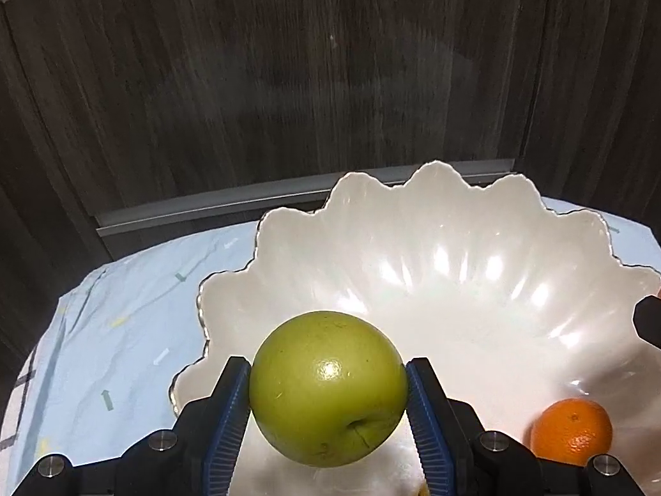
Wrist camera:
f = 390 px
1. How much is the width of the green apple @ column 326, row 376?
I'd put it at 4.3cm.
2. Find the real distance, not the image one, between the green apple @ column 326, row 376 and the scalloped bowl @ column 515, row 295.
Close to 20.3cm.
